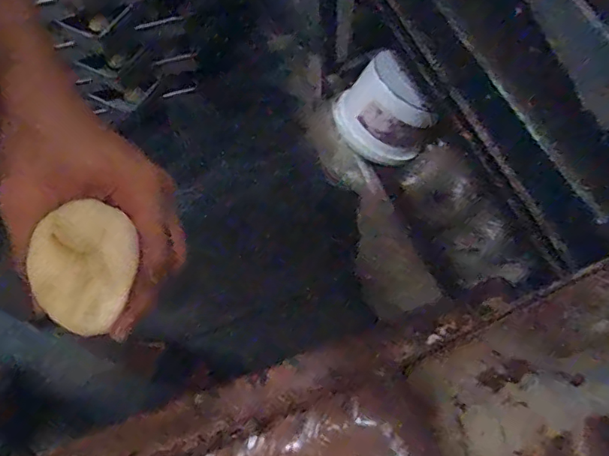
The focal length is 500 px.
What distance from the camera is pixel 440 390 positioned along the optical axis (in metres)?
0.379

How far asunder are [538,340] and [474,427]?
0.255 ft

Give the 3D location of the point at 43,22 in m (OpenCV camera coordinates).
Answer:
(-0.151, -0.119, 0.291)

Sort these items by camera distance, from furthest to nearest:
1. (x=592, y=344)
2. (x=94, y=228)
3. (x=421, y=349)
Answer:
(x=421, y=349) → (x=592, y=344) → (x=94, y=228)

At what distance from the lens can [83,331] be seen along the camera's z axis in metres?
0.264

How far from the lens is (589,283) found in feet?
1.144

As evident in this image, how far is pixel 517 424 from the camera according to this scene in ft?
1.155

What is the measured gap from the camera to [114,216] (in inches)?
10.32

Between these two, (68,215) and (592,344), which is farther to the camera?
(592,344)

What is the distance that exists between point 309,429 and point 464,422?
11.4 centimetres

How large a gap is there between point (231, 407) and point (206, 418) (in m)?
0.021

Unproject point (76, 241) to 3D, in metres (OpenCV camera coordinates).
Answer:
(-0.119, 0.007, 0.261)

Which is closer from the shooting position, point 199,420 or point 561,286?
point 561,286

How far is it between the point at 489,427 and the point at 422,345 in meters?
0.073

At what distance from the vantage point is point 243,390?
1.358 feet

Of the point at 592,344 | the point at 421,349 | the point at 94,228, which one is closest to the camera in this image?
the point at 94,228

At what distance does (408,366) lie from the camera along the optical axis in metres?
0.393

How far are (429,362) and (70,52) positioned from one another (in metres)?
0.326

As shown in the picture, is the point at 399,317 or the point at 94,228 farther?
the point at 399,317

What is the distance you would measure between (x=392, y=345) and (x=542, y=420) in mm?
115

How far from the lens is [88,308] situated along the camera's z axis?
0.863 feet

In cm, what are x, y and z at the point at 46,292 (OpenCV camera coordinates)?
(-13.5, 3.4, 26.3)

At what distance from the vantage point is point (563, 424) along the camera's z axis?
0.338 meters
